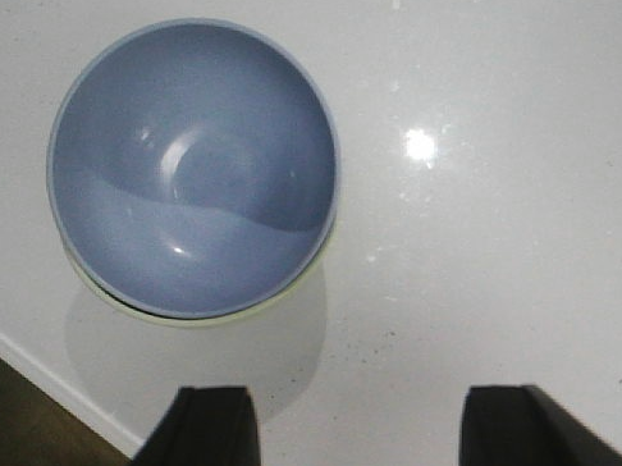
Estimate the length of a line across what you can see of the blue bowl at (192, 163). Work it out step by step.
Physical span ≈ 13.2 cm
Edges: (52, 209), (330, 130)
Span in pixels = √((330 - 52)² + (209 - 130)²) = 289 px
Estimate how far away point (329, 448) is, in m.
0.316
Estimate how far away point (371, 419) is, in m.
0.321
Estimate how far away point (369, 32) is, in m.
0.410
